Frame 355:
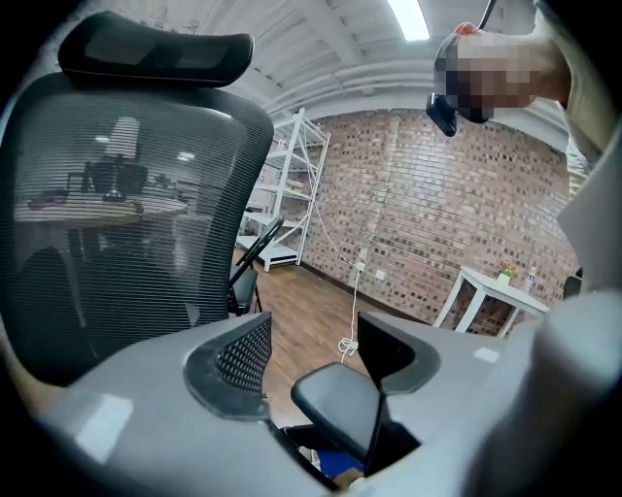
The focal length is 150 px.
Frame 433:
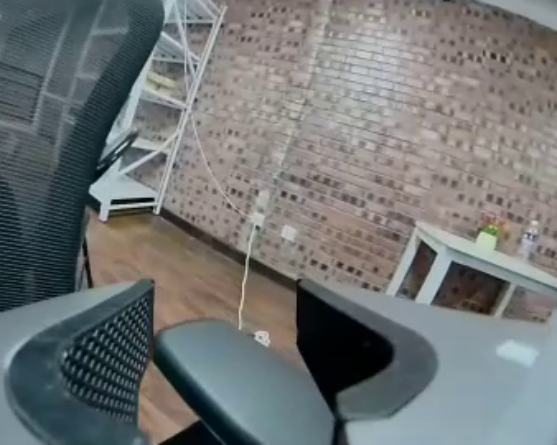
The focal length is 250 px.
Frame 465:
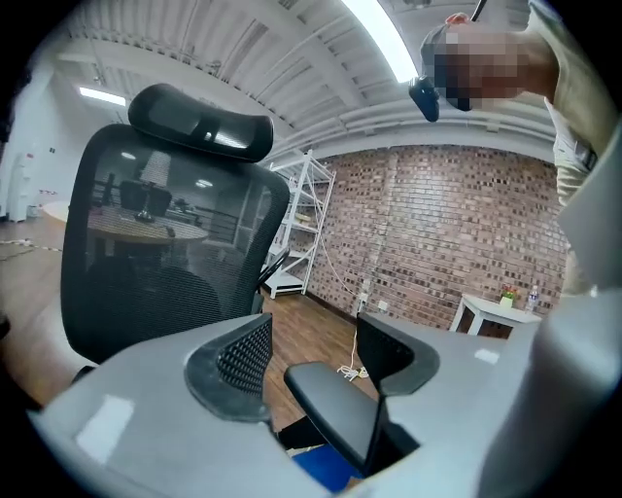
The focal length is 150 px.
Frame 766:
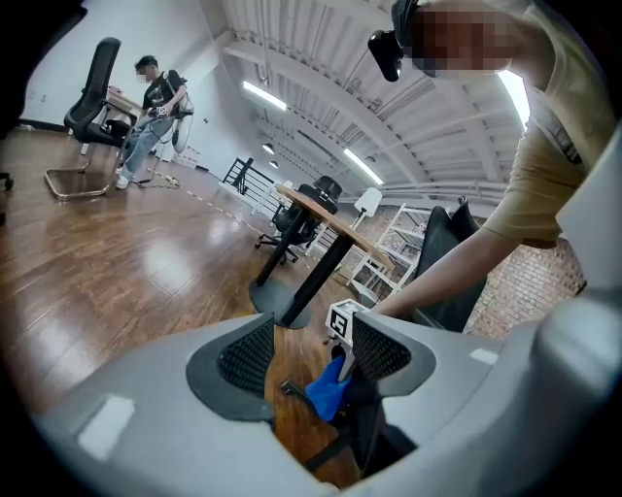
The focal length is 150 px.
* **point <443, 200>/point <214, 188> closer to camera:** point <443, 200>
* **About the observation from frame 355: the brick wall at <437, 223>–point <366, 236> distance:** 0.8 meters
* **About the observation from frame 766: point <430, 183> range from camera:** 2.3 meters
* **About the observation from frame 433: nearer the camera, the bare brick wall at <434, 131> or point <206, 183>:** the bare brick wall at <434, 131>
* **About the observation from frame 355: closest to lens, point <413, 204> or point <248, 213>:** point <413, 204>
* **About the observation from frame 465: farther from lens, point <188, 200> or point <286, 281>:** point <286, 281>
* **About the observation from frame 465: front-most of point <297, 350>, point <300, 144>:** point <297, 350>
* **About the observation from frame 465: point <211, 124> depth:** 0.2 meters
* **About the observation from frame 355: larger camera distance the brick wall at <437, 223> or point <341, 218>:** point <341, 218>
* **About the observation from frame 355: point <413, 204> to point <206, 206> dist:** 1.7 meters
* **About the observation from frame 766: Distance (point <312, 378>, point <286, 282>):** 0.9 meters
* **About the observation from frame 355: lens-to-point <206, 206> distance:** 0.2 meters
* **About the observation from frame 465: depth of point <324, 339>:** 1.2 meters
